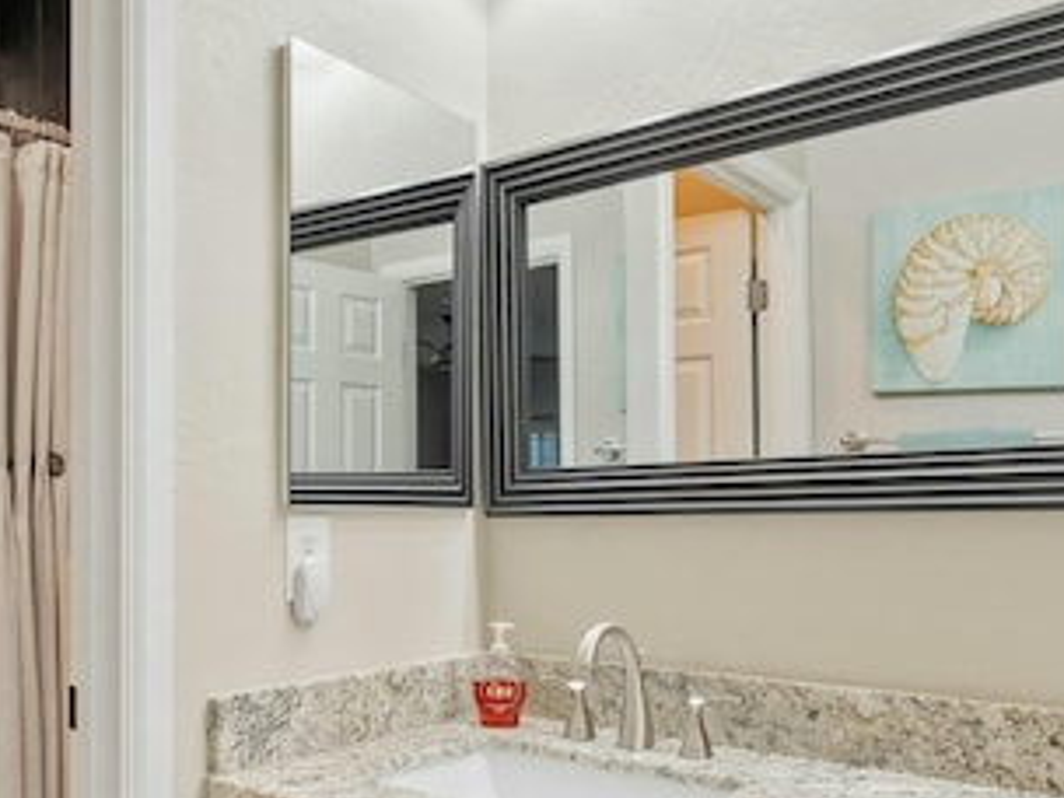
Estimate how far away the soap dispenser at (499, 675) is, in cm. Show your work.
Opposite edges: (499, 620), (499, 729)
True size ≈ 17.6 cm
Size in the image = 729 - 620 = 109 px
Focal length ≈ 1070 px
Distance = focal length * true size / size in the image = 1070 * 17.6 / 109 = 172.8 cm
